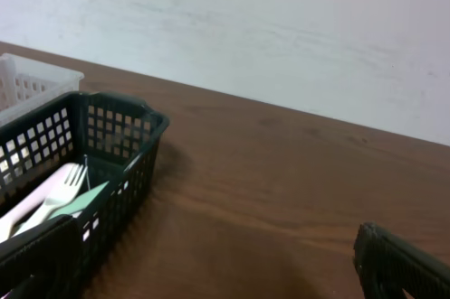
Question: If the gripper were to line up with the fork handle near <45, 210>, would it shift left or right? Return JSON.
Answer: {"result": "left"}

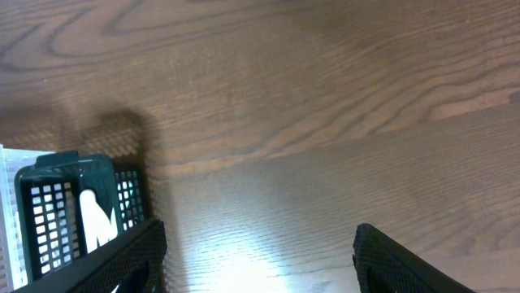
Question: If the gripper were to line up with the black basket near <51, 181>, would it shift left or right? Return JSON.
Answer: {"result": "left"}

